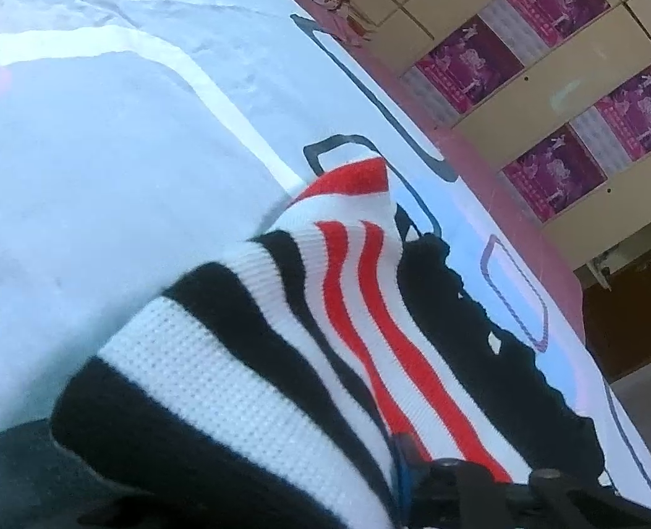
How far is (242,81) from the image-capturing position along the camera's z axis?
11.03 inches

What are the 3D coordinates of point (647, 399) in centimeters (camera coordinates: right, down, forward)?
(232.5, 90.6, 262.9)

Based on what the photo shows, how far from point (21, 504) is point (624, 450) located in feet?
1.837

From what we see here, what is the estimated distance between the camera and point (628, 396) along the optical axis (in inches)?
110.94

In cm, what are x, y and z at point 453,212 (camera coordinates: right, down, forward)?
(11.6, -5.0, 41.0)

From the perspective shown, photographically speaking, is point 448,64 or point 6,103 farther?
point 448,64

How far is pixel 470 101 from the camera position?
2278mm

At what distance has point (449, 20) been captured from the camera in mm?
2143

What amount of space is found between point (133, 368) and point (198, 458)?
0.064 feet

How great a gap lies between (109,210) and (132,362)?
0.098m

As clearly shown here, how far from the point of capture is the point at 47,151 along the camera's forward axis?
14.7cm

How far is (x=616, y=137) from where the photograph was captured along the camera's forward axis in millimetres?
2032

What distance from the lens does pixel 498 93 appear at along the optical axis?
2.207 meters

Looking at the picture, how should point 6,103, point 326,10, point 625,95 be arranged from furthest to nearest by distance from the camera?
1. point 625,95
2. point 326,10
3. point 6,103

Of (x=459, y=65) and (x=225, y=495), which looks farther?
(x=459, y=65)

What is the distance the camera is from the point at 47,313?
4.57 inches

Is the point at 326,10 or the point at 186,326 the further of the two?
the point at 326,10

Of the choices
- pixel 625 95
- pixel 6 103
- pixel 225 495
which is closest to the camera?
pixel 225 495

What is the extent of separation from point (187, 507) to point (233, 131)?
0.207 meters

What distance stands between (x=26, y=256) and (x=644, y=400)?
3.608 m

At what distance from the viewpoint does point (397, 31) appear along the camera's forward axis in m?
2.265

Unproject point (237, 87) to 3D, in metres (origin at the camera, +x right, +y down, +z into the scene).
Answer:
(-0.056, -0.112, 0.271)

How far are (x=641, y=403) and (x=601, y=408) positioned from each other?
307.5cm
